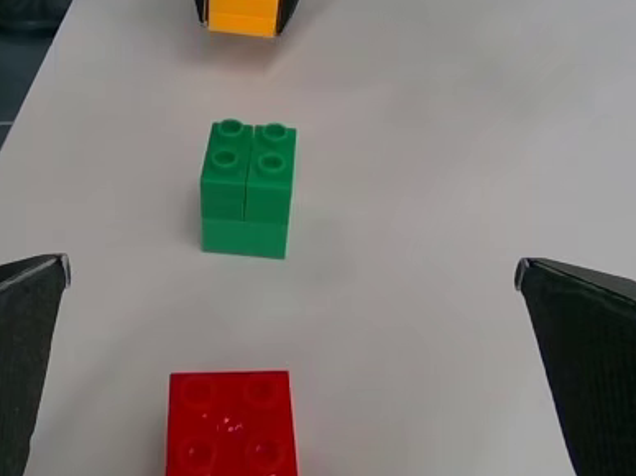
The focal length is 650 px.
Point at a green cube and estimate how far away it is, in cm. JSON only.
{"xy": [271, 168], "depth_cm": 20.7}
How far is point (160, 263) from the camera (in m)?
0.230
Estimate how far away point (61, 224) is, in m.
0.240
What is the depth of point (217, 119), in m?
0.284
